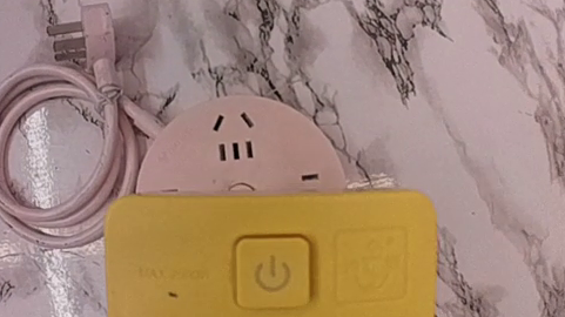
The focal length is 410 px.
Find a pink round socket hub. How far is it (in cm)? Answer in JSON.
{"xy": [237, 143], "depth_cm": 19.0}
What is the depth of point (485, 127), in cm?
22.7
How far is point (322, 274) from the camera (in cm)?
6.3
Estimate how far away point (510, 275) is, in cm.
20.5
